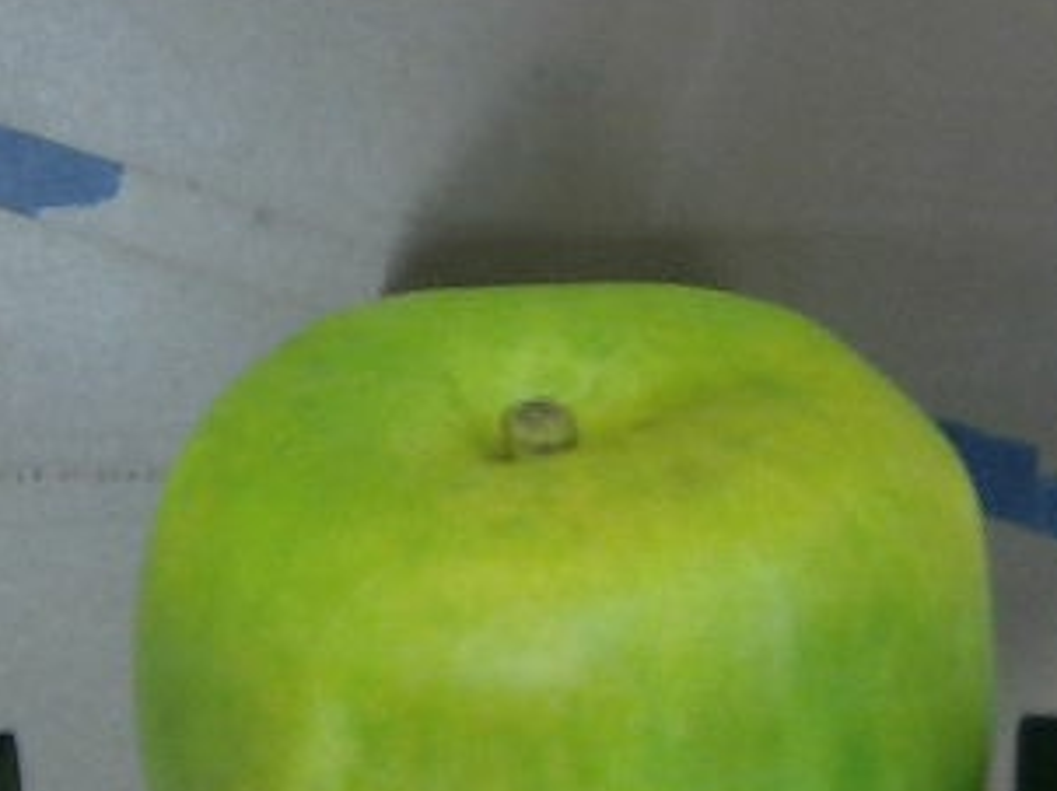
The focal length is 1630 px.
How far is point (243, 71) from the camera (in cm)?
18.6
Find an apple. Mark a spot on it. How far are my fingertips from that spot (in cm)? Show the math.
Where the fingertips would meet: pixel (508, 761), depth ~ 16.0 cm
Apple: pixel (565, 673), depth ~ 12.3 cm
Forward = object depth - fingertip depth = 12.3 - 16.0 = -3.7 cm
Right of the fingertips ~ 0.2 cm
Down from the fingertips ~ -2.0 cm
Distance = sqrt(forward**2 + right**2 + down**2) = sqrt((-3.7)**2 + 0.2**2 + (-2.0)**2) = 4.2 cm
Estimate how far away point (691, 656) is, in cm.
12.4
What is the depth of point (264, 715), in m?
0.131
